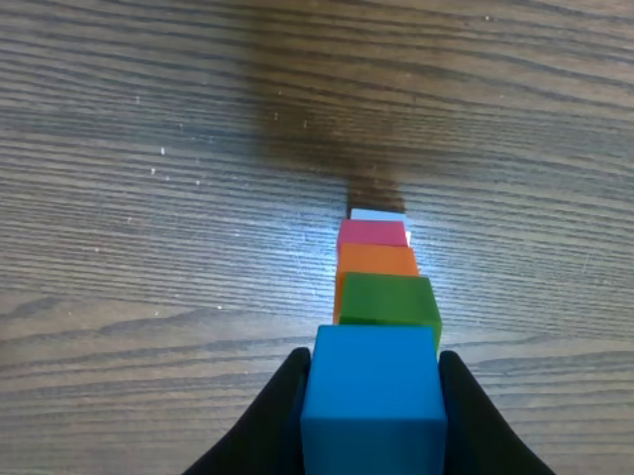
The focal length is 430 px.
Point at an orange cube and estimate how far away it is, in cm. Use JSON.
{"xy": [363, 257], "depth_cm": 14.3}
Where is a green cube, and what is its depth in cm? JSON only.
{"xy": [383, 298], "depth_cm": 11.8}
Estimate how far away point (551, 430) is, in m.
0.250
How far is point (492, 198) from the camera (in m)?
0.202
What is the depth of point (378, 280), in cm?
12.7
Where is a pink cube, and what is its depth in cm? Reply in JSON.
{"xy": [381, 232], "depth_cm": 16.8}
